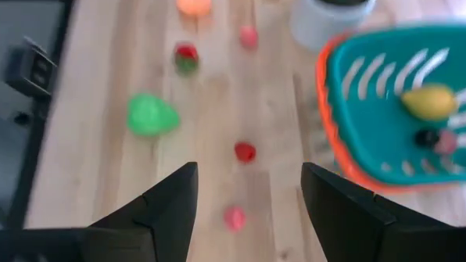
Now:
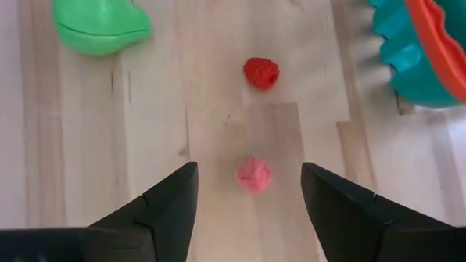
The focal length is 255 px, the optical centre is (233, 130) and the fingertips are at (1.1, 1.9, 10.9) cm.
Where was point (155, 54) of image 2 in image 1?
[181, 136]
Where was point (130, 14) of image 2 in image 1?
[168, 114]
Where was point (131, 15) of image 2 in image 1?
[168, 114]
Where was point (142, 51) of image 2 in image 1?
[173, 135]
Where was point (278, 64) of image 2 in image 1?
[256, 146]
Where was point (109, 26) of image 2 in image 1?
[155, 120]
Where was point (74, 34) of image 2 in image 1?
[136, 124]
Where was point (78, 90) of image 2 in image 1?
[132, 155]
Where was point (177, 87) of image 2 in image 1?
[192, 157]
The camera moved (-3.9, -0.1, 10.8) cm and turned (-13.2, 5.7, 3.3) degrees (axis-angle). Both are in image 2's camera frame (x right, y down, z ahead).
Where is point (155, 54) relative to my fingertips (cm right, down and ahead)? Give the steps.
Match in image 1: (181, 136)
Lens distortion: small
Corrected for the turn = (181, 136) rotated by (13.2, -5.7, -3.3) degrees = (151, 80)
Disparity in y = 80 - 54 = 26 px
Pixels from centre = 80 - 130 = -50 px
Depth = (focal length * move down - pixels from centre * move ahead) / disparity = (255 * (-0.1) - (-50) * 10.8) / 26 = (-25.5 - (-540)) / 26 = 514.5 / 26 = 19.8 cm
Right of the camera = (x - centre x) * depth / focal length = (155 - 233) * 19.8 / 255 = -6.1 cm
Down from the camera = (y - centre y) * depth / focal length = (54 - 130) * 19.8 / 255 = -5.9 cm
Offset = (right, down, depth) - fingertips = (-6.1, -5.9, 19.8) - (1.1, 1.9, 10.9) = (-7.2, -7.8, 8.9) cm
Would the fingertips close on that exact spot? no
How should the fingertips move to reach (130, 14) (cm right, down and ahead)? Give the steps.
Match in image 1: (168, 114)
Lens distortion: small
Corrected for the turn = (168, 114) rotated by (13.2, -5.7, -3.3) degrees = (134, 56)
Disparity in y = 56 - 14 = 42 px
Pixels from centre = 56 - 130 = -74 px
Depth = (focal length * move down - pixels from centre * move ahead) / disparity = (255 * (-0.1) - (-74) * 10.8) / 42 = (-25.5 - (-799.2)) / 42 = 773.7 / 42 = 18.4 cm
Right of the camera = (x - centre x) * depth / focal length = (130 - 233) * 18.4 / 255 = -7.4 cm
Down from the camera = (y - centre y) * depth / focal length = (14 - 130) * 18.4 / 255 = -8.4 cm
Offset = (right, down, depth) - fingertips = (-7.4, -8.4, 18.4) - (1.1, 1.9, 10.9) = (-8.5, -10.3, 7.5) cm
Would the fingertips close on that exact spot? no
